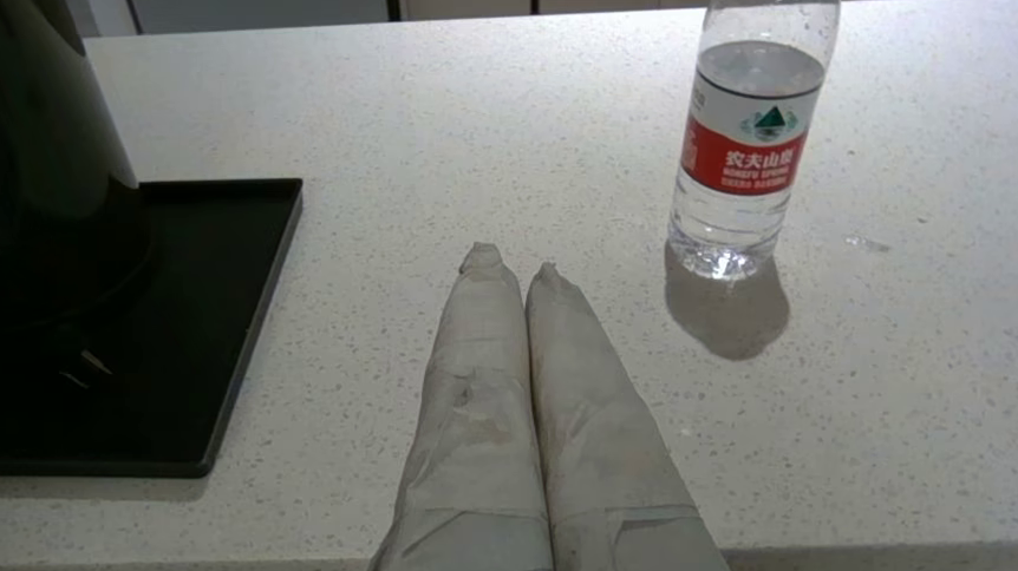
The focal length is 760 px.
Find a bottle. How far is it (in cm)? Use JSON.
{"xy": [776, 1], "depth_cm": 33.5}
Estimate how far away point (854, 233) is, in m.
0.455
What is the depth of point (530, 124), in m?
0.567
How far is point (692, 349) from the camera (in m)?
0.399
